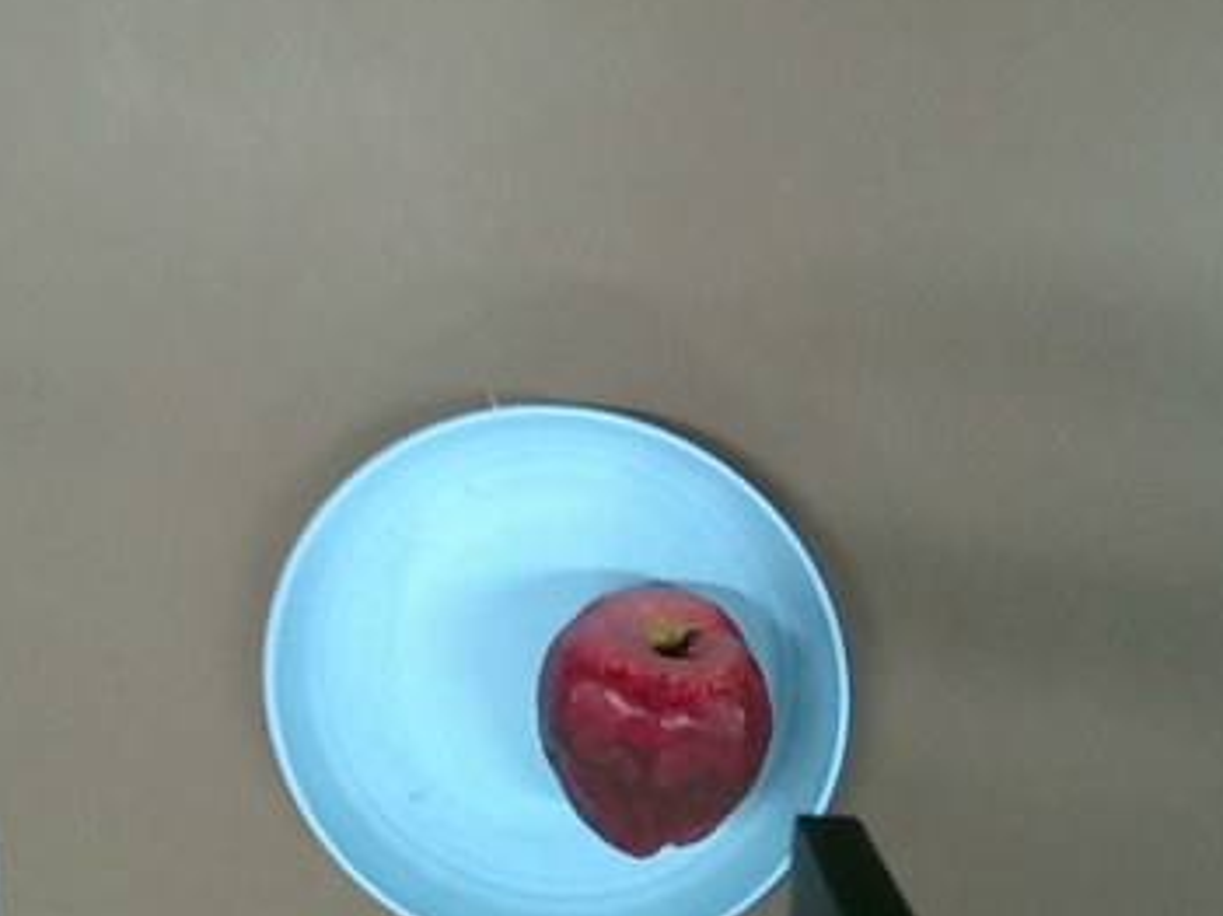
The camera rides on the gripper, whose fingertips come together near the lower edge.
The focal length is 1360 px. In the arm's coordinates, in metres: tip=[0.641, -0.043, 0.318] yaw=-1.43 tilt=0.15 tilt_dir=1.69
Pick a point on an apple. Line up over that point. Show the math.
Apple: at (655, 707)
Spot straight below the gripper: (579, 485)
Gap right in the image: about 0.026 m
Gap up in the image: about -0.059 m
Image right, in the arm's axes = (cos(yaw), sin(yaw)) = (cos(-1.43), sin(-1.43)) = (0.140, -0.990)
Image up, in the arm's axes = (-sin(yaw), cos(yaw)) = (0.990, 0.140)
Move = gap right * image right + gap up * image up = 0.026 * (0.140, -0.990) + (-0.059) * (0.990, 0.140) = (-0.055, -0.034) m
Target = tip + move = (0.641, -0.043) + (-0.055, -0.034) = (0.586, -0.077) m
Length of the move = sqrt((-0.055)^2 + (-0.034)^2) = 0.065 m
Already lined up (within 0.02 m)? 0.065 >= 0.02, so no
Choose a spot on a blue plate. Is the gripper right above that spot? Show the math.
Blue plate: at (431, 585)
Spot straight below the gripper: (579, 485)
Gap right in the image: about -0.054 m
Gap up in the image: about -0.036 m
Image right, in the arm's axes = (cos(yaw), sin(yaw)) = (cos(-1.43), sin(-1.43)) = (0.140, -0.990)
Image up, in the arm's axes = (-sin(yaw), cos(yaw)) = (0.990, 0.140)
Move = gap right * image right + gap up * image up = -0.054 * (0.140, -0.990) + (-0.036) * (0.990, 0.140) = (-0.043, 0.048) m
Target = tip + move = (0.641, -0.043) + (-0.043, 0.048) = (0.598, 0.005) m
Length of the move = sqrt((-0.043)^2 + 0.048^2) = 0.064 m
Lined up (within 0.02 m)? 0.064 >= 0.02, so no
